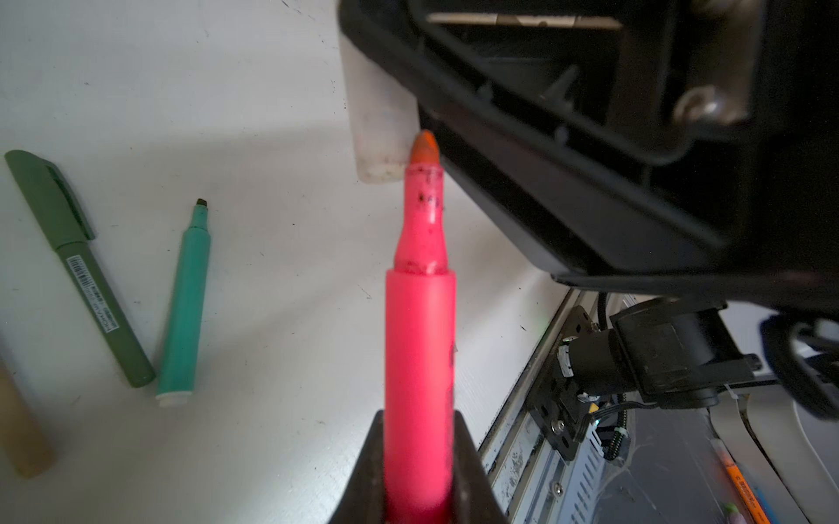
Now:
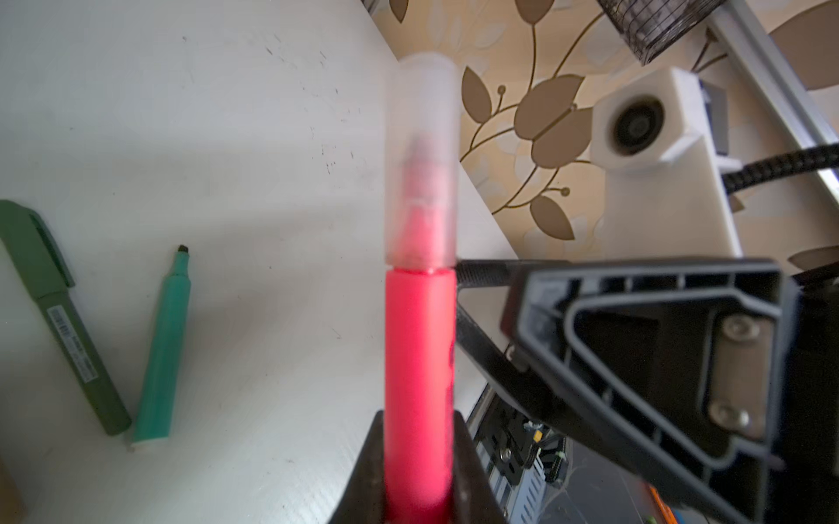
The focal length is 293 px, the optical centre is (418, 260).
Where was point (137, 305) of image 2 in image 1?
[158, 258]
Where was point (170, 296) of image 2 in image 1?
[188, 248]
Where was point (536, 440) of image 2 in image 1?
[591, 412]
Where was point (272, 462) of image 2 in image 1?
[302, 421]
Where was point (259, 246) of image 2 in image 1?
[280, 202]
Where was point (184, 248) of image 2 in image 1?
[202, 201]
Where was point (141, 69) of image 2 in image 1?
[153, 23]
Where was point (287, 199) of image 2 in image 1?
[309, 154]
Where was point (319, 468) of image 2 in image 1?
[352, 431]
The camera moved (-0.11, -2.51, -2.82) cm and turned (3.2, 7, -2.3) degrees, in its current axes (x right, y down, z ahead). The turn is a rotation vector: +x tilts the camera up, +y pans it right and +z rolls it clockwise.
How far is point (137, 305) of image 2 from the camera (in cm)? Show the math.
In image 1: (158, 258)
Lens distortion: small
Corrected for the turn = (158, 258) rotated by (-3.2, -7, 2.3) degrees = (86, 263)
Parallax in x = 86 - 137 = -51 px
Pixels from centre = 86 - 418 = -332 px
Depth = (focal length × move right - pixels from centre × move ahead) / parallax = (293 × (-0.11) - (-332) × (-2.82)) / (-51) = (-32.23 - 936.24) / (-51) = -968.47 / (-51) = 19.0 cm
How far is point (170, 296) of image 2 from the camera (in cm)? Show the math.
In image 1: (188, 248)
Lens distortion: small
Corrected for the turn = (188, 248) rotated by (-3.2, -7, 2.3) degrees = (125, 253)
Parallax in x = 125 - 170 = -45 px
Pixels from centre = 125 - 418 = -293 px
Depth = (focal length × move right - pixels from centre × move ahead) / parallax = (293 × (-0.11) - (-293) × (-2.82)) / (-45) = (-32.23 - 826.26) / (-45) = -858.49 / (-45) = 19.1 cm
